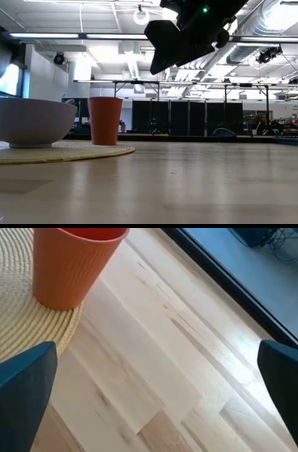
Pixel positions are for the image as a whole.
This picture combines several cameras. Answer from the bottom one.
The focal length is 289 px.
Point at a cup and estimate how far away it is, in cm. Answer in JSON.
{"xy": [75, 244], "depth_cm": 21.6}
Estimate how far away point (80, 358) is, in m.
0.272
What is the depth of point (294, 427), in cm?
8.8
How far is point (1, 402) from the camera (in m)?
0.069
